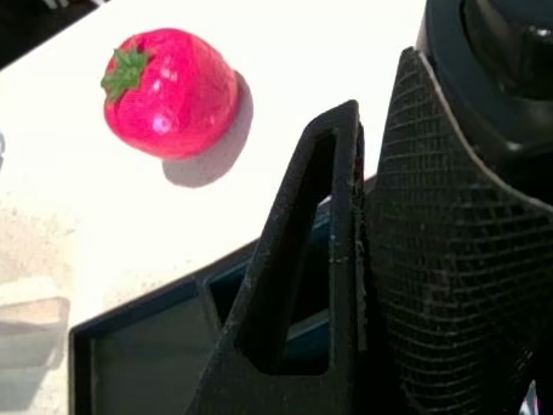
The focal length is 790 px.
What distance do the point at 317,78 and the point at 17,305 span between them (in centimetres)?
27.5

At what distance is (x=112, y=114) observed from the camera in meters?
0.460

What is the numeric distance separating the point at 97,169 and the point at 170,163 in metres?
0.077

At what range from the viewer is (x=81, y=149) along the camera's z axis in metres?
0.580

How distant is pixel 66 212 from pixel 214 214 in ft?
0.490

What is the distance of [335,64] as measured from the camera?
1.425 ft

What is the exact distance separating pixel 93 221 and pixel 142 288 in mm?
77

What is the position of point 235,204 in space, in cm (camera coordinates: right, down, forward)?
(-2.2, -0.2, 46.1)

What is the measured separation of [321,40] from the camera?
1.456 feet

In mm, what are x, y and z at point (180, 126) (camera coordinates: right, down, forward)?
(-53, -46, 449)

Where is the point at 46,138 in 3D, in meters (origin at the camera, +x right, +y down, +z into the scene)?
(-0.172, -0.053, 0.616)

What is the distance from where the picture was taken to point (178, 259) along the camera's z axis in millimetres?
477

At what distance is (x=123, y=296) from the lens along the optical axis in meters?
0.504

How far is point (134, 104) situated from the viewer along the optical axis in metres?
0.451

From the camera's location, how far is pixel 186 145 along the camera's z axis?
461 millimetres

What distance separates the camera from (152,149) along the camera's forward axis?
18.23 inches
